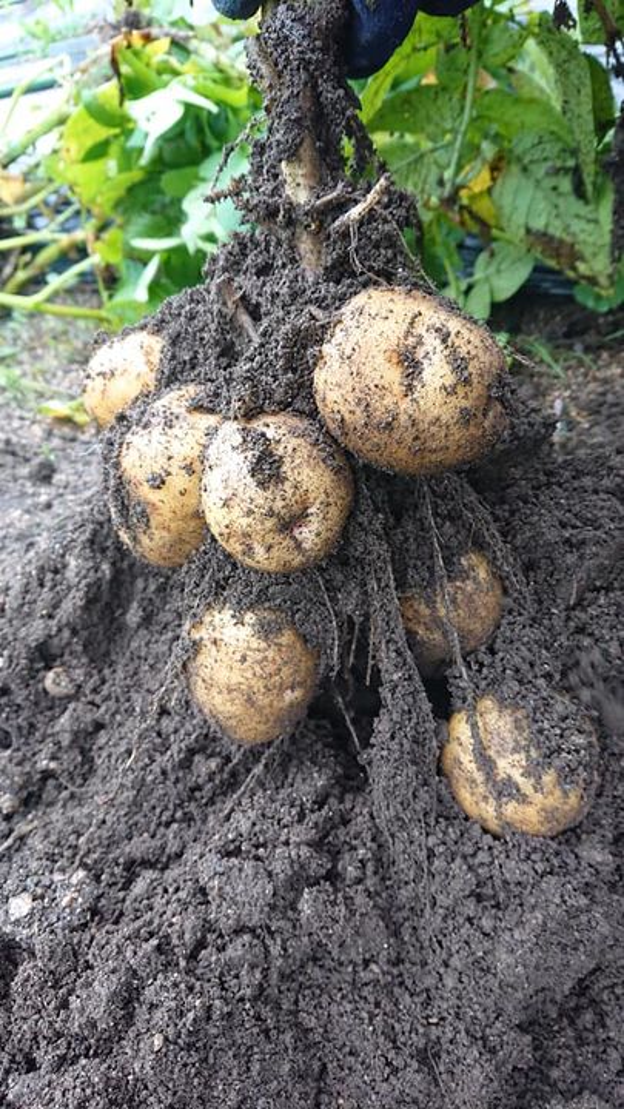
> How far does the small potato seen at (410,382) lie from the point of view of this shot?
That's 21.3 in.
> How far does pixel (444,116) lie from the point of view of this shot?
That's 32.2 in.
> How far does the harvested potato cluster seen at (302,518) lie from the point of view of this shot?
That's 22.2 in.
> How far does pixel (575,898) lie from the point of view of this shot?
That's 22.6 in.
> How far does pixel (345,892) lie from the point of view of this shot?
That's 23.7 in.
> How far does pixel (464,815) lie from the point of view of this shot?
That's 24.0 in.
